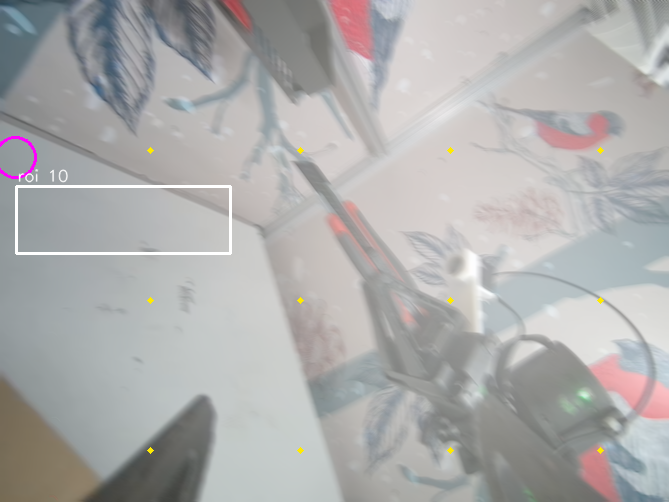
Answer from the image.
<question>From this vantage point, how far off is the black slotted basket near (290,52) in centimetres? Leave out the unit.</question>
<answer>31.4</answer>
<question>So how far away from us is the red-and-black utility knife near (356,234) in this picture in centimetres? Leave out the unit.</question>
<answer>24.2</answer>
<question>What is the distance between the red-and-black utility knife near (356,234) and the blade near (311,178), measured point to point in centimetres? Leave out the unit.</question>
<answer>5.8</answer>
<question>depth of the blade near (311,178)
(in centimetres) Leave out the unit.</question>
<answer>23.9</answer>
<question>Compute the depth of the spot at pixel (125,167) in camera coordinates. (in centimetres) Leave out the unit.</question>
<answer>52.9</answer>
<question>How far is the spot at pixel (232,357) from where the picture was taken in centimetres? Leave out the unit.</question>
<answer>52.0</answer>
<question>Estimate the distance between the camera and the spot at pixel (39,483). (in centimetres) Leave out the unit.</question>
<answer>14.9</answer>
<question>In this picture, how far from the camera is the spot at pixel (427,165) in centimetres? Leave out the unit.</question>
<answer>72.1</answer>
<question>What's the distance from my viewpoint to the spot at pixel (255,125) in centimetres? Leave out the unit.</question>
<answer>58.0</answer>
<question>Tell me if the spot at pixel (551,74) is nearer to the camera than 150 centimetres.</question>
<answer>Yep.</answer>
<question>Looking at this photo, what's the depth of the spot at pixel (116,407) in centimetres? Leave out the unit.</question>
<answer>33.5</answer>
